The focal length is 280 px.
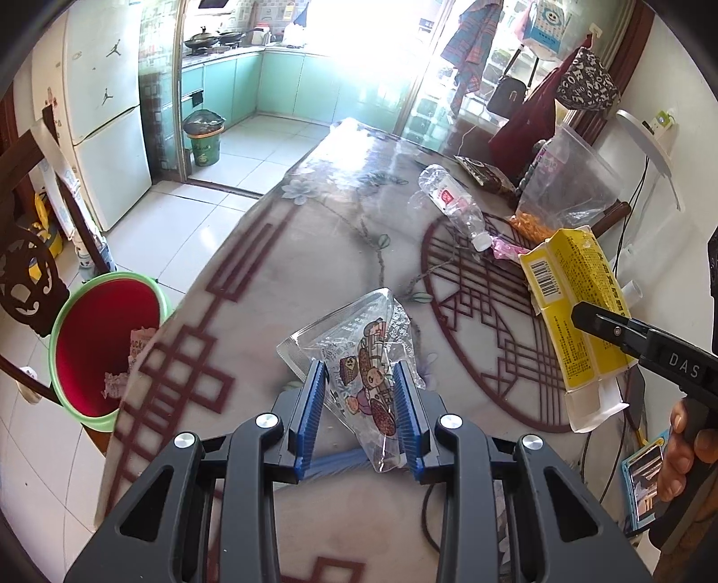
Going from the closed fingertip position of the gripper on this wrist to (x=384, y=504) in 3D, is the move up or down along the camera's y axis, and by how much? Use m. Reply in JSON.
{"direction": "down", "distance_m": 0.140}

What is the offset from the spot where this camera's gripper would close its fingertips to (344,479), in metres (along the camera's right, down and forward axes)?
(-0.012, 0.114, 0.066)

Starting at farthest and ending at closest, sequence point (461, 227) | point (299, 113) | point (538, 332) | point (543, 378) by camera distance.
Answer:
1. point (299, 113)
2. point (461, 227)
3. point (538, 332)
4. point (543, 378)

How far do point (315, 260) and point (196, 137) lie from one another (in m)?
1.78

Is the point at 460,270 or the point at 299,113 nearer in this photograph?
the point at 460,270

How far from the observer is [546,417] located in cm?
27.4

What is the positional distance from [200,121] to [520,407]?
2.17 m

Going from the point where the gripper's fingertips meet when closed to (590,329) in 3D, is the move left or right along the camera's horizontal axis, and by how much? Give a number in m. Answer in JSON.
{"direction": "right", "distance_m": 0.149}

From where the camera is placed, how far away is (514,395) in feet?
0.93

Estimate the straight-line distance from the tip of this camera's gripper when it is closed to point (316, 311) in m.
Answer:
0.16

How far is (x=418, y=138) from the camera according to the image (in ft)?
3.46

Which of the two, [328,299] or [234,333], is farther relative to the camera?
[328,299]

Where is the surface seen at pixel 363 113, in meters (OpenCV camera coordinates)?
(0.038, -1.748, 2.123)

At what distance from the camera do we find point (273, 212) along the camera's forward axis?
34.9 cm

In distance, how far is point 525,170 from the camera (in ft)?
3.16

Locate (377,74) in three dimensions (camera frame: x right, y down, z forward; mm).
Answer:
(152, -1967, 1783)

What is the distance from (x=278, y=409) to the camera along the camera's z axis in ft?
0.28

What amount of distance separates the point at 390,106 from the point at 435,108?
4.762ft

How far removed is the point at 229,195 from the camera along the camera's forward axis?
143.4 centimetres

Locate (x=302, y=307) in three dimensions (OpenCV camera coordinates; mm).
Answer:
(-59, 6, 280)

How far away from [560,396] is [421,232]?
323 millimetres

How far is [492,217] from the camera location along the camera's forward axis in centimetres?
50.6

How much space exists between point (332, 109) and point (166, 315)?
2601 millimetres

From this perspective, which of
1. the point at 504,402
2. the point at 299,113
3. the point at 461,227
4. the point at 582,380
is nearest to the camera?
the point at 582,380

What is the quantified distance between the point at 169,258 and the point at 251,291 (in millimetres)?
1178

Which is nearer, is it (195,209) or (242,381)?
(242,381)

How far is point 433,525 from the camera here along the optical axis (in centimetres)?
18.3
